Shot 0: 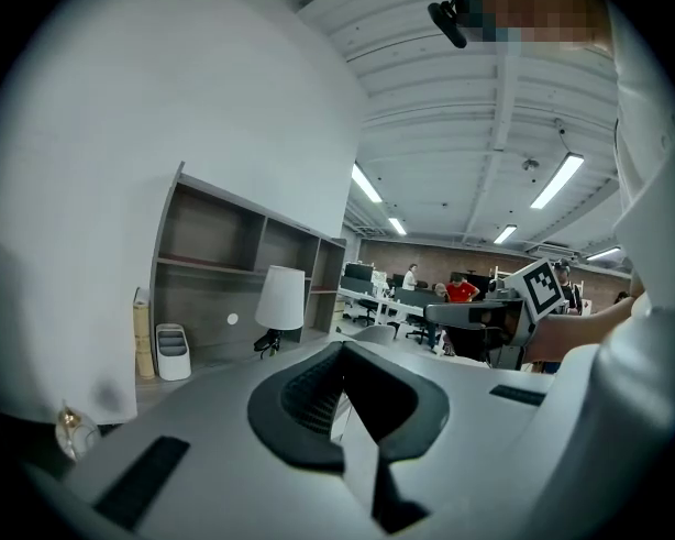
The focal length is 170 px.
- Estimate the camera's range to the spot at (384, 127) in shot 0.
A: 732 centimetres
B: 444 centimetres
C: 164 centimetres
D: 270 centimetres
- C
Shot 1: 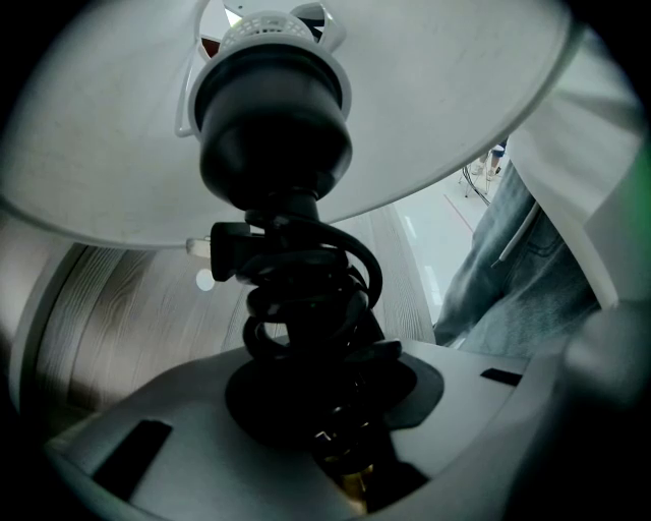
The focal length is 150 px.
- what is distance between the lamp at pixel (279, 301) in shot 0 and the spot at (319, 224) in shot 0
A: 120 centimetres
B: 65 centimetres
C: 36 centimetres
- B
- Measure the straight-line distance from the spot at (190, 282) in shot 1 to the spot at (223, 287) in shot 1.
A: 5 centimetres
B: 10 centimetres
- B
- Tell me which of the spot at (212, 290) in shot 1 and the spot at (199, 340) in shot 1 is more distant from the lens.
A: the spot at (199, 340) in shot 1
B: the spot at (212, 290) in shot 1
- B
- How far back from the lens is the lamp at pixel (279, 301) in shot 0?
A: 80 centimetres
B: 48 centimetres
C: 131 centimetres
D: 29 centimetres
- B
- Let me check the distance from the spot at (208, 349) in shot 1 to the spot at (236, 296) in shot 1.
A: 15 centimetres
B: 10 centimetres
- A
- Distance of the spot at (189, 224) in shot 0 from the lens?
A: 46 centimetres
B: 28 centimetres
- A
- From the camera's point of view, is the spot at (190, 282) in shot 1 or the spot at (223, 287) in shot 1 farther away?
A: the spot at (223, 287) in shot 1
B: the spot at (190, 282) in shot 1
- A
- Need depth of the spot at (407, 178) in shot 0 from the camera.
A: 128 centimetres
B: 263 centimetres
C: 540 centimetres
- B
